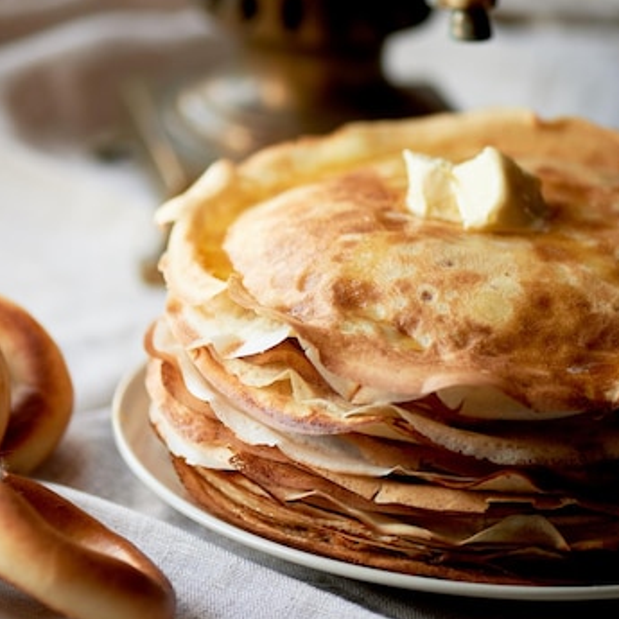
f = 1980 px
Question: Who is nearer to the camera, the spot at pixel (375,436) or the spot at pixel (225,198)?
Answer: the spot at pixel (375,436)

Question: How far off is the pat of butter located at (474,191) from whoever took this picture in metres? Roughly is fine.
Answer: 0.58 m

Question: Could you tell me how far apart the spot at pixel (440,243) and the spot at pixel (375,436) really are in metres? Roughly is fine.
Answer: 0.07 m

